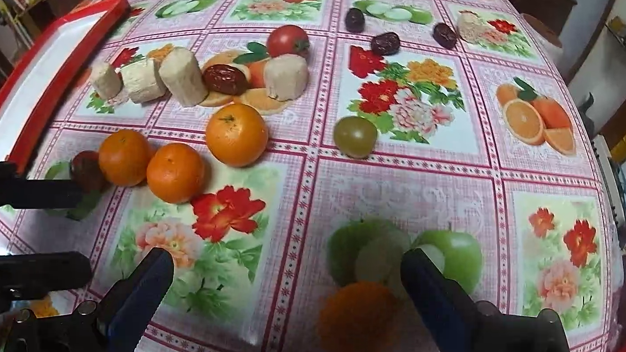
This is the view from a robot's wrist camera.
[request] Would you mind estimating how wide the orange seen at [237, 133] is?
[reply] 3.3 cm or so.
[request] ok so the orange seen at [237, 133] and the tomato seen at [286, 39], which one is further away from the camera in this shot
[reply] The tomato, it's more distant.
